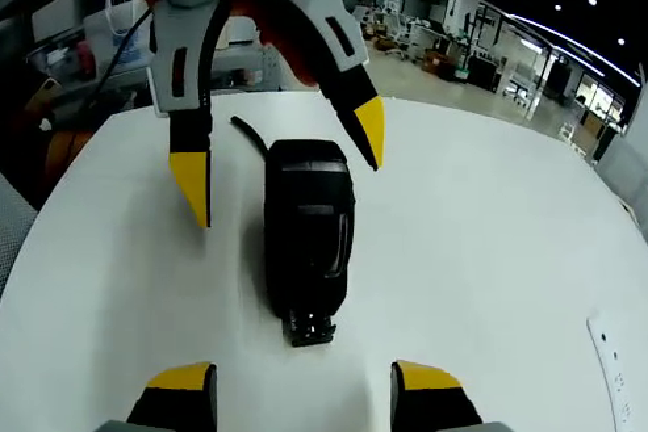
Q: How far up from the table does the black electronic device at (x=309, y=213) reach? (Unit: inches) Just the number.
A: 3.3
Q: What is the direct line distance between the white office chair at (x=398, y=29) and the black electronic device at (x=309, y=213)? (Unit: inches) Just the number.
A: 216.8
